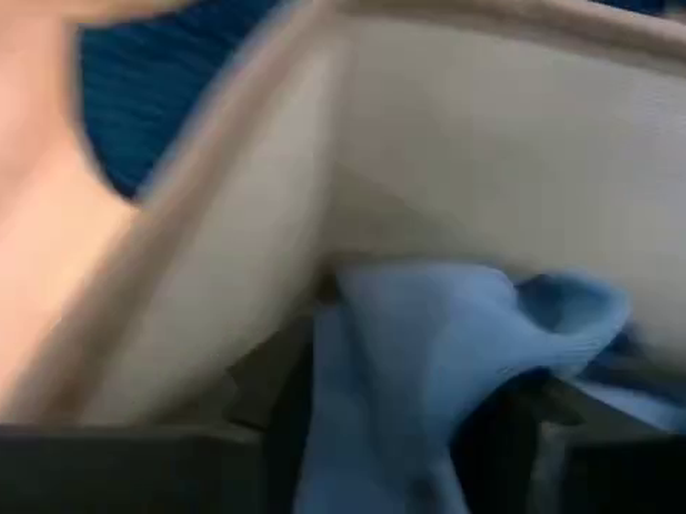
Prompt: Between point x=522, y=30 and point x=245, y=400, what's closest to the camera?
Response: point x=245, y=400

Prompt: Which of point x=458, y=54 and point x=119, y=187 is the camera farther from?
Response: point x=119, y=187

Prompt: i need the depth for point x=85, y=63
(in cm) Just the number.
Response: 34.3

Prompt: How far away does point x=479, y=84 sit from the point where this was shot, in cm? Just the number.
Response: 10.8

Prompt: How far off is point x=439, y=23 from whoever took this picture, in cm? Just the number.
Response: 10.0

Prompt: If you stretched a string from point x=439, y=23 straight to point x=85, y=63, how long would it be, in cm? Just the number.
Response: 34.1

